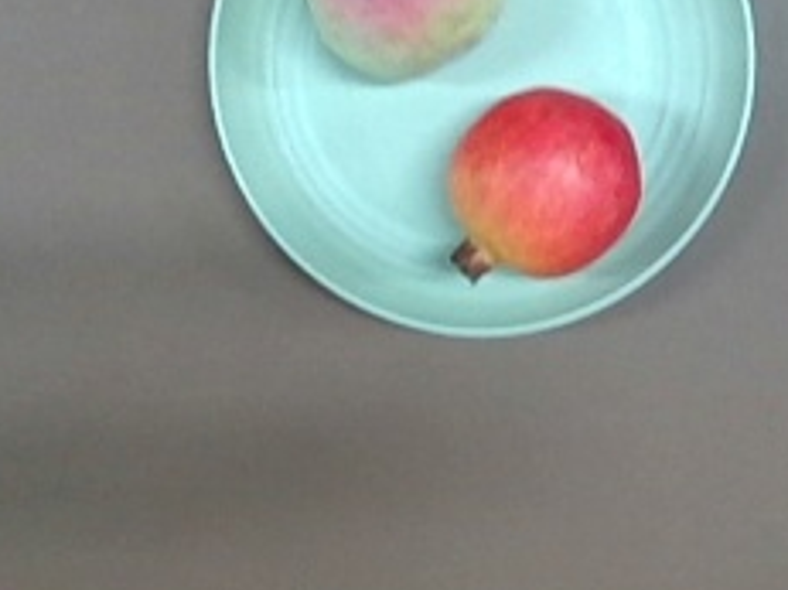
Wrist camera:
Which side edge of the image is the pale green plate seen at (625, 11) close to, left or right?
right
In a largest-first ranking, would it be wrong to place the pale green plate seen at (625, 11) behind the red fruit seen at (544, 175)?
yes
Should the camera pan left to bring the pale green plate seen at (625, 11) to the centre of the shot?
no
